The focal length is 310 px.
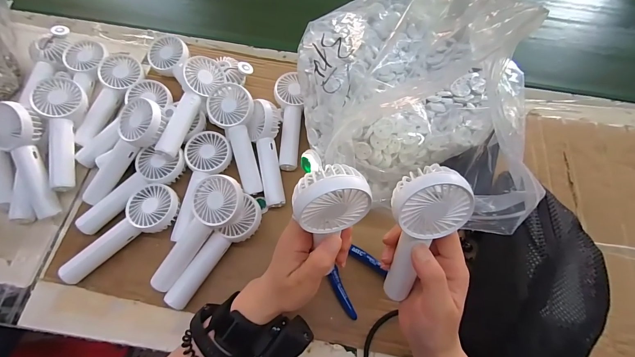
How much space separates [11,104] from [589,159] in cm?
75.1

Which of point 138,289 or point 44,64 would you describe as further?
point 44,64

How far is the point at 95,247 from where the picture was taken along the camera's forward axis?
357 mm

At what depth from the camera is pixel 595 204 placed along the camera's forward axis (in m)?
0.42

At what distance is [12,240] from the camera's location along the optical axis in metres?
0.38

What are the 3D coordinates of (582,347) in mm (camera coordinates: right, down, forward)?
(266, 170, 316)

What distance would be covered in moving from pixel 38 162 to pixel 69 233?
9.4cm

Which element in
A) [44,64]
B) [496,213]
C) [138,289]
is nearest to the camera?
[496,213]

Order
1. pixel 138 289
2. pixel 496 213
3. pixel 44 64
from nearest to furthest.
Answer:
1. pixel 496 213
2. pixel 138 289
3. pixel 44 64

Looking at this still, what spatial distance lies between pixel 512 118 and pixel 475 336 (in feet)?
0.79

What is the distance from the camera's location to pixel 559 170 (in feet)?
1.46

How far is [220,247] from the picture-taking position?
0.36m

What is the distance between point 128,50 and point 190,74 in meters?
0.18

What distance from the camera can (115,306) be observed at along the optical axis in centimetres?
35.7

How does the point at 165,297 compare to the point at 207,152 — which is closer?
the point at 165,297

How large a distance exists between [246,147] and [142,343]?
0.25 m

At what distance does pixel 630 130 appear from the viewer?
0.48m

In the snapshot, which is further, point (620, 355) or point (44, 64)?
point (44, 64)

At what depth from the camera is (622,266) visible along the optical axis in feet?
1.29

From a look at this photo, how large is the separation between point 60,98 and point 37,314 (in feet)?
0.86

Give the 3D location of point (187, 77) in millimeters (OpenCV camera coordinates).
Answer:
(-166, -129, 404)

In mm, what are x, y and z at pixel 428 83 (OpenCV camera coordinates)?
(130, -111, 368)

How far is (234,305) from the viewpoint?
0.30 meters
